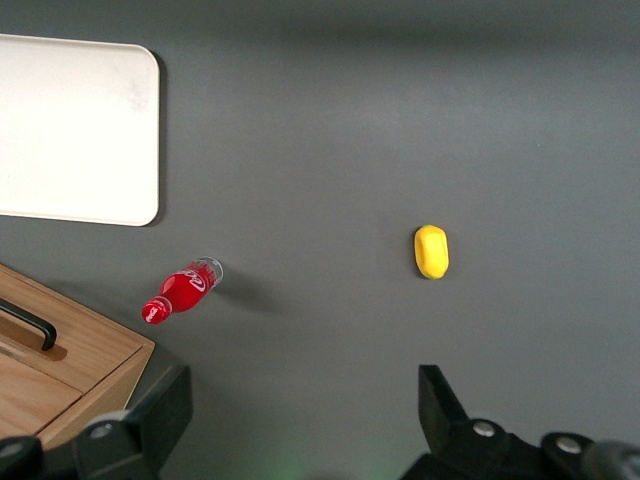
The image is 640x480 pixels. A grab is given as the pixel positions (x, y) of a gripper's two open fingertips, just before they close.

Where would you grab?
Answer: [[407, 252], [450, 248]]

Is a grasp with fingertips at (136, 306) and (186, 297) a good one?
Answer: Yes

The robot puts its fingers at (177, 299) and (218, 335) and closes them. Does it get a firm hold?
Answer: No

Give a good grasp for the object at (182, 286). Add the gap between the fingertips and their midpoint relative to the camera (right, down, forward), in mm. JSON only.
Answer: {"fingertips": [[158, 288], [174, 319]], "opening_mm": 42, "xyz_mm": [-194, 78, 470]}

